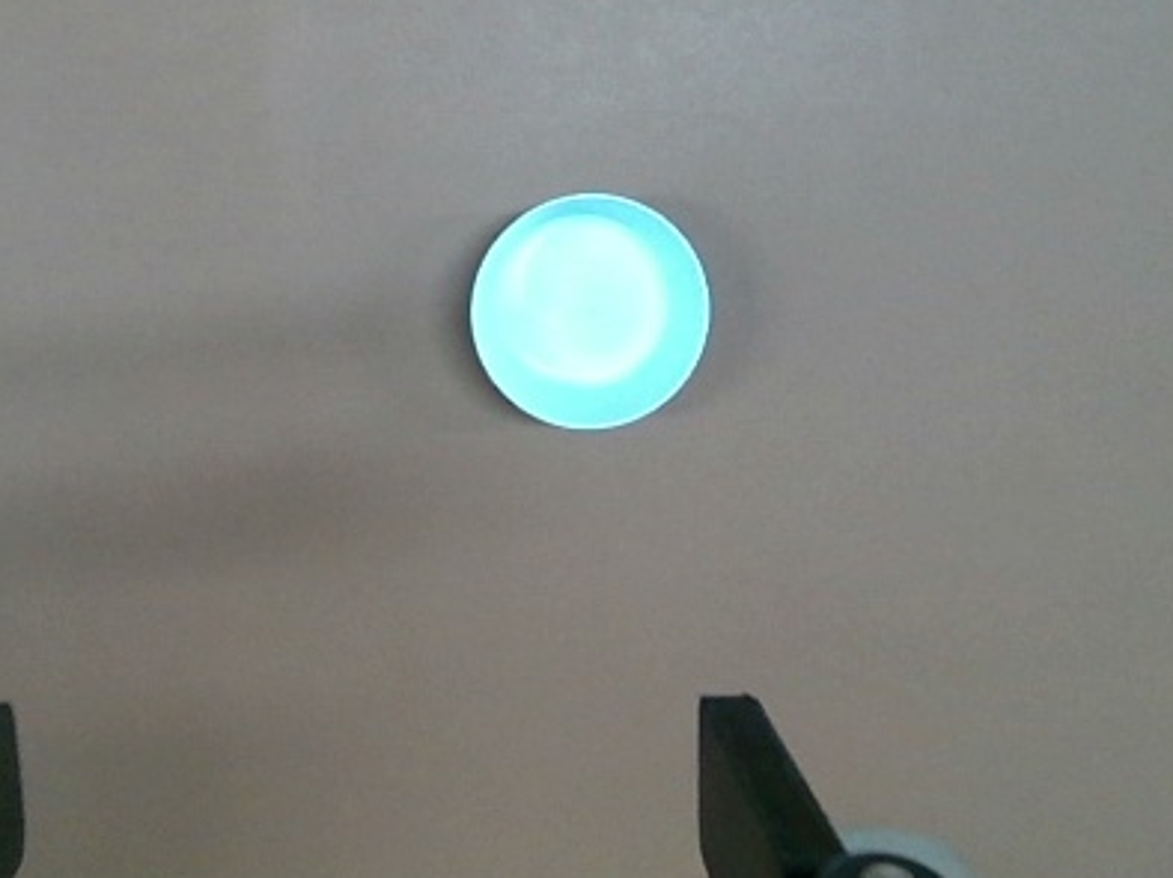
Planning a pinch grasp on the blue bowl at <587, 311>: how wide is it? Give it in inches. No need to be exact.
Answer:
5
